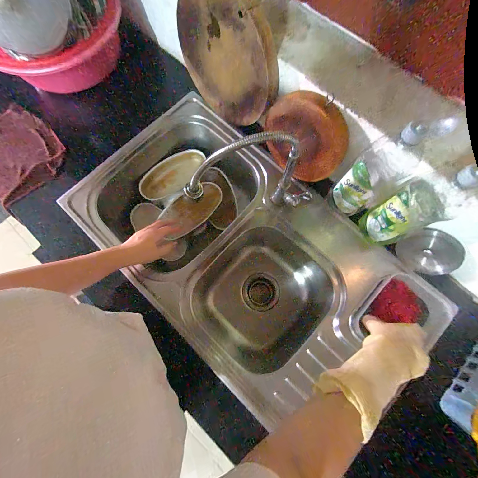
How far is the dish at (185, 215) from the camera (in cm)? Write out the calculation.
Opposite edges: (165, 237), (222, 195)
Real size ≈ 20.6 cm
Apparent size = √((222 - 165)² + (237 - 195)²) = 71 px
Focal length ≈ 230 px
Depth = focal length × real size / apparent size = 230 × 20.6 / 71 = 66.7 cm
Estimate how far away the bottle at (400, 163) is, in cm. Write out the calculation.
Opposite edges: (333, 186), (456, 127)
Real size ≈ 26.4 cm
Apparent size = √((456 - 333)² + (186 - 127)²) = 136 px
Depth = focal length × real size / apparent size = 230 × 26.4 / 136 = 44.6 cm
